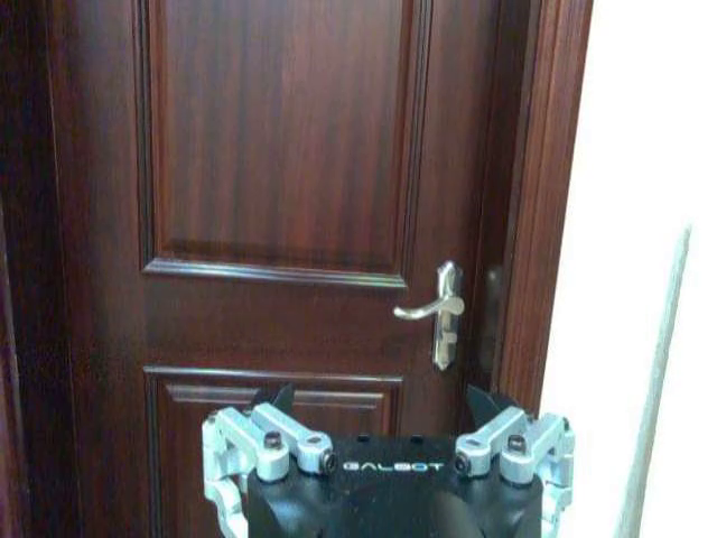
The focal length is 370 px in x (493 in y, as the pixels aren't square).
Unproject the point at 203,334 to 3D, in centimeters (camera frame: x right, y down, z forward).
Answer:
(-30.4, 8.7, 69.1)

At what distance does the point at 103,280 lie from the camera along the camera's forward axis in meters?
0.661

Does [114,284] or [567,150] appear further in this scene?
[114,284]

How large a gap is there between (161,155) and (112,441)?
0.432 meters

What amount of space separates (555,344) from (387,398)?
0.324 meters

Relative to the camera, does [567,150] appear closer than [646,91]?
Yes

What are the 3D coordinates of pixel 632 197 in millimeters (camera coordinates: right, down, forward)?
(469, -99, 635)

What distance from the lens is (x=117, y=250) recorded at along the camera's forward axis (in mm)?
655

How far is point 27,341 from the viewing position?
59.9 cm

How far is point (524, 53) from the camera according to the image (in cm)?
55.4

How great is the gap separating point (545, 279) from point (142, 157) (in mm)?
691

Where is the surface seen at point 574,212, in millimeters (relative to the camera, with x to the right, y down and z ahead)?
(362, -79, 626)

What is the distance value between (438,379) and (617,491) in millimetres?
403

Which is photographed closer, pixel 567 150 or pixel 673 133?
pixel 567 150

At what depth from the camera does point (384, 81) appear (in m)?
0.643

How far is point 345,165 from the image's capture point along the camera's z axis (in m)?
0.662

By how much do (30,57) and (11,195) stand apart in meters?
0.165

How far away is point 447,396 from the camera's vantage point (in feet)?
2.423

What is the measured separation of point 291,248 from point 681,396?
789mm

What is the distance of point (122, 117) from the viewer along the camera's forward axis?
0.621 metres

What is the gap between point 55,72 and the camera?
60.0 cm
